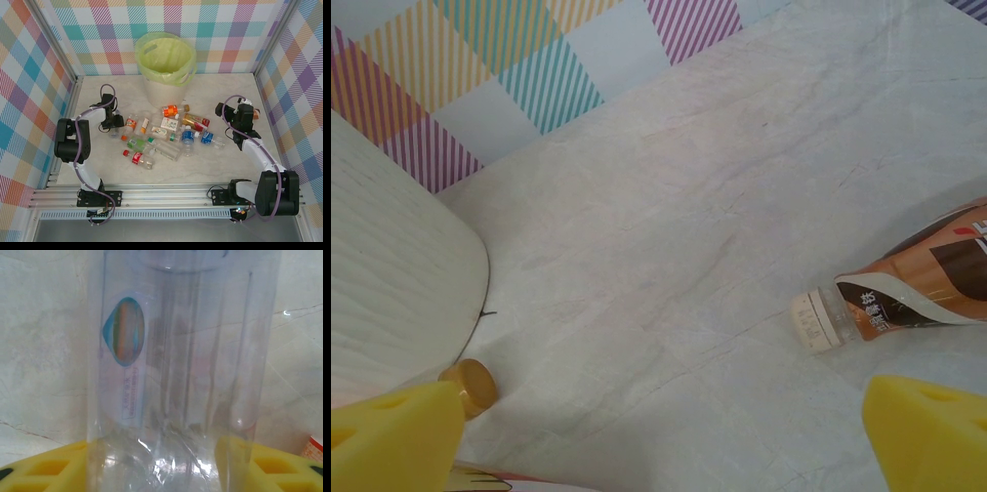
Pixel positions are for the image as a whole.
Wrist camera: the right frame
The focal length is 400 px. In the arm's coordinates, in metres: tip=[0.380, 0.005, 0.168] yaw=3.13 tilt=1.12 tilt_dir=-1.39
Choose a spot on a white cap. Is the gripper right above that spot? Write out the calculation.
White cap: pixel (817, 321)
Going straight down, the gripper lands at: (770, 473)
Offset right in the picture ≈ 0.041 m
Offset up in the picture ≈ 0.066 m
Picture right, in the arm's axes = (cos(yaw), sin(yaw)) = (cos(3.13), sin(3.13)) = (-1.000, 0.012)
Picture up, in the arm's axes = (-sin(yaw), cos(yaw)) = (-0.012, -1.000)
Move = offset right * picture right + offset up * picture up = 0.041 * (-1.000, 0.012) + 0.066 * (-0.012, -1.000) = (-0.042, -0.066) m
Target = tip + move = (0.380, 0.005) + (-0.042, -0.066) = (0.338, -0.061) m
Length of the move = sqrt((-0.042)^2 + (-0.066)^2) = 0.078 m
Lined up (within 0.02 m)? 0.078 >= 0.02, so no
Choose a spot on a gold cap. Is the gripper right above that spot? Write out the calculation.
Gold cap: pixel (469, 383)
Going straight down, the gripper lands at: (770, 473)
Offset right in the picture ≈ -0.190 m
Offset up in the picture ≈ 0.061 m
Picture right, in the arm's axes = (cos(yaw), sin(yaw)) = (cos(3.13), sin(3.13)) = (-1.000, 0.012)
Picture up, in the arm's axes = (-sin(yaw), cos(yaw)) = (-0.012, -1.000)
Move = offset right * picture right + offset up * picture up = -0.190 * (-1.000, 0.012) + 0.061 * (-0.012, -1.000) = (0.189, -0.063) m
Target = tip + move = (0.380, 0.005) + (0.189, -0.063) = (0.569, -0.058) m
Length of the move = sqrt(0.189^2 + (-0.063)^2) = 0.199 m
Lined up (within 0.02 m)? 0.199 >= 0.02, so no
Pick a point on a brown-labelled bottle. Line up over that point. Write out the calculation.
Brown-labelled bottle: pixel (926, 278)
Going straight down, the gripper lands at: (770, 473)
Offset right in the picture ≈ 0.093 m
Offset up in the picture ≈ 0.073 m
Picture right, in the arm's axes = (cos(yaw), sin(yaw)) = (cos(3.13), sin(3.13)) = (-1.000, 0.012)
Picture up, in the arm's axes = (-sin(yaw), cos(yaw)) = (-0.012, -1.000)
Move = offset right * picture right + offset up * picture up = 0.093 * (-1.000, 0.012) + 0.073 * (-0.012, -1.000) = (-0.094, -0.072) m
Target = tip + move = (0.380, 0.005) + (-0.094, -0.072) = (0.286, -0.067) m
Length of the move = sqrt((-0.094)^2 + (-0.072)^2) = 0.118 m
Lined up to begin with (within 0.02 m)? 0.118 >= 0.02, so no
